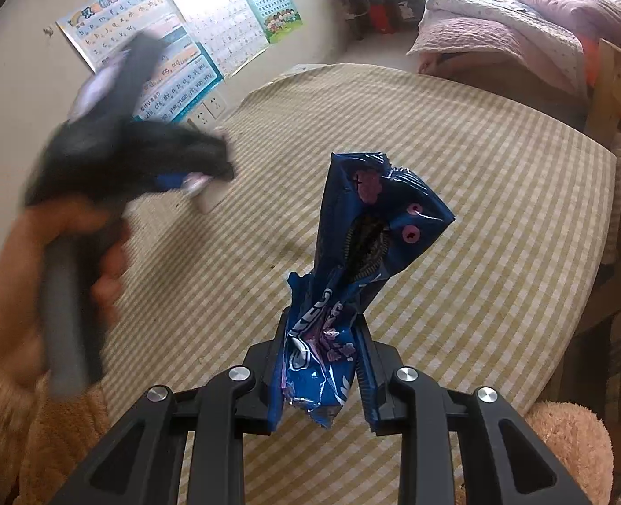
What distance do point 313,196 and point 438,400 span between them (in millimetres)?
181

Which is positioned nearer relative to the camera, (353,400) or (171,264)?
(353,400)

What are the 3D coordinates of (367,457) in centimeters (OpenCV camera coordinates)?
(2.8, 10.4, 10.7)

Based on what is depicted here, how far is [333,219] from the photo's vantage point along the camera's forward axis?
0.345ft

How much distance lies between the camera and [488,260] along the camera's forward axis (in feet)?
0.443

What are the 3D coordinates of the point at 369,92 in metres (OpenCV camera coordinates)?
(0.070, -0.194, 0.281)

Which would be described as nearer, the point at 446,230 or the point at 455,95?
the point at 446,230

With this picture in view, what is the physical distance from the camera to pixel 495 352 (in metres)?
0.109

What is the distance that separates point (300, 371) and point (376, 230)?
61 millimetres

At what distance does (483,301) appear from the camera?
4.92 inches

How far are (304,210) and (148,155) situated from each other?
0.128 m

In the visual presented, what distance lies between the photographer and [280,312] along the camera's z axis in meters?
0.172

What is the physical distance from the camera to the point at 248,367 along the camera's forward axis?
0.082 m

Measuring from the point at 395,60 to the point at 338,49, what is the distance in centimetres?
47.2

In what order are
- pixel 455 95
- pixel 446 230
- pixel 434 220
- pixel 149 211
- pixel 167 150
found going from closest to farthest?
pixel 434 220
pixel 167 150
pixel 446 230
pixel 455 95
pixel 149 211

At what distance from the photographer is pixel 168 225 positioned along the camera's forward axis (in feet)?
0.935

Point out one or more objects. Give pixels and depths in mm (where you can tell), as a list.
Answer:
- crumpled blue cookie wrapper [364,242]: 104 mm
- wooden chair [605,96]
- pink wrapper [210,193]

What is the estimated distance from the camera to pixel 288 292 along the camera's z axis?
178 mm
